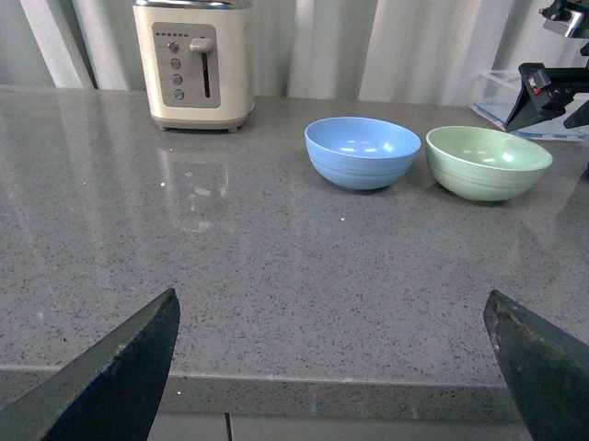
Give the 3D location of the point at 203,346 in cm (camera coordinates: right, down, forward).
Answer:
(-5.8, 7.8, 23.6)

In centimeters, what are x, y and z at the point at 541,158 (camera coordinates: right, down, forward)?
(27.4, -7.5, 40.4)

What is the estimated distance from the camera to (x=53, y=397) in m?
0.062

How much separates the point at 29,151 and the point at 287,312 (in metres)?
0.459

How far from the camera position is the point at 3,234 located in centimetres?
33.1

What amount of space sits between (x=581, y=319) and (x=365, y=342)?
0.168 meters

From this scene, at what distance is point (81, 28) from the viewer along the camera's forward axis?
2.410 feet

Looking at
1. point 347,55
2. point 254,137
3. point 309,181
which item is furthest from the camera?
point 347,55

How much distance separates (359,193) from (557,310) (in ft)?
0.717

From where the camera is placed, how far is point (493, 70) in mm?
752

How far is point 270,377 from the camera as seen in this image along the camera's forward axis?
221 millimetres

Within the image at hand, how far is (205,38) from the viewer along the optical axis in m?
0.487

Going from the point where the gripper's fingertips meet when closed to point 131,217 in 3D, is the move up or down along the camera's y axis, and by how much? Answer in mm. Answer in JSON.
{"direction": "up", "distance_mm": 30}

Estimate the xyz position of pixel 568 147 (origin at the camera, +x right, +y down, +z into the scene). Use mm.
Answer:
(454, -130, 602)

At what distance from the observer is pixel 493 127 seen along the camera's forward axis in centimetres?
67.4

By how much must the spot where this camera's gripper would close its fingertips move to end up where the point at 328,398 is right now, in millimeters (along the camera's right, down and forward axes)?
(12, 86, 125)

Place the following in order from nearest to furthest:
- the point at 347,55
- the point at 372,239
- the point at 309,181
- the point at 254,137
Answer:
1. the point at 372,239
2. the point at 309,181
3. the point at 254,137
4. the point at 347,55

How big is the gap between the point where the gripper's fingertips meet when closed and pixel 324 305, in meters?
0.175

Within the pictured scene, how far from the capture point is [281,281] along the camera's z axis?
0.956 feet

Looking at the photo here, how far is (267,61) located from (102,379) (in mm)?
785

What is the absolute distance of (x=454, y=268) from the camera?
0.315 meters

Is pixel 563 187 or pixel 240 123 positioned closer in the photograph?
pixel 563 187

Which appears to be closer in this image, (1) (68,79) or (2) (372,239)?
(2) (372,239)

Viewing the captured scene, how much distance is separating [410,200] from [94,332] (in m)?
0.331

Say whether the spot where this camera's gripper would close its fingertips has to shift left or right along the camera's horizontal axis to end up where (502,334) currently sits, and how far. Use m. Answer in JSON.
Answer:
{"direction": "right", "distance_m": 0.044}

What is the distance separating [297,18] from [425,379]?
693 mm

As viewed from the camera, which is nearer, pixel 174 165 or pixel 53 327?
pixel 53 327
